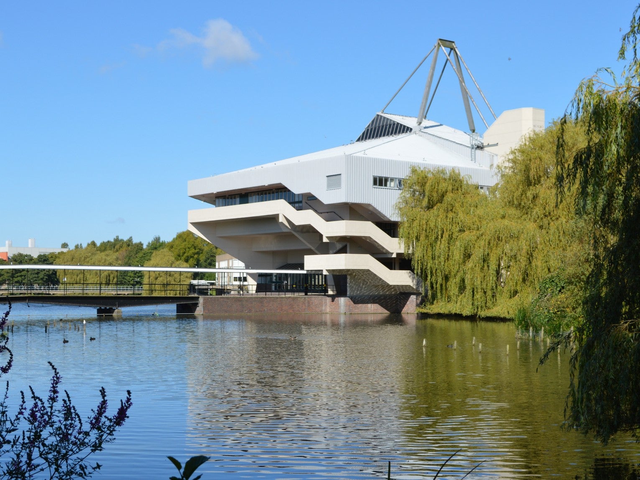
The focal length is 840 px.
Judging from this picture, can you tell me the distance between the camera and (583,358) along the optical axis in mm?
10892

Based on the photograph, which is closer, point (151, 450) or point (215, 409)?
point (151, 450)

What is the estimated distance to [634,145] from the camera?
10.0 m

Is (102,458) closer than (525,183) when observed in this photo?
Yes

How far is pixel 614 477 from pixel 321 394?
27.9 ft

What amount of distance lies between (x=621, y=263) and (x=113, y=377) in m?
14.4

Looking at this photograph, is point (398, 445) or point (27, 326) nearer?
point (398, 445)

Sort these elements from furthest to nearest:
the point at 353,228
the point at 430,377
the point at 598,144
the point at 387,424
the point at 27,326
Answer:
the point at 353,228
the point at 27,326
the point at 430,377
the point at 387,424
the point at 598,144

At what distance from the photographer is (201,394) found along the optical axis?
61.4 feet

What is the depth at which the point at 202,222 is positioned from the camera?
215 feet

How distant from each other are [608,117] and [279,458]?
263 inches

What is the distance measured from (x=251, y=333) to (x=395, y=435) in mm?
23218

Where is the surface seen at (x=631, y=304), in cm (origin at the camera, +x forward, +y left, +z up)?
(1033, -379, -78)

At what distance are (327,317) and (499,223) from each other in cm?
1310

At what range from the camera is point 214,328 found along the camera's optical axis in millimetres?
40641

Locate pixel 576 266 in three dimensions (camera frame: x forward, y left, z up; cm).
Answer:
(2241, -678, -71)

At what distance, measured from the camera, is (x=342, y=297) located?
55538 mm

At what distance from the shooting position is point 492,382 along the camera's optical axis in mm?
20714

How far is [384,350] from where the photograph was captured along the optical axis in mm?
29032

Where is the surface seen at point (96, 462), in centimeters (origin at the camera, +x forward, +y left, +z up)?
(1111, 300, -298)

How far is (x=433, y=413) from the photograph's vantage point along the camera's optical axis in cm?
1618

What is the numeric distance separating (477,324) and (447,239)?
638 cm

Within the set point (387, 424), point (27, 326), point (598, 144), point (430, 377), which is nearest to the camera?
point (598, 144)
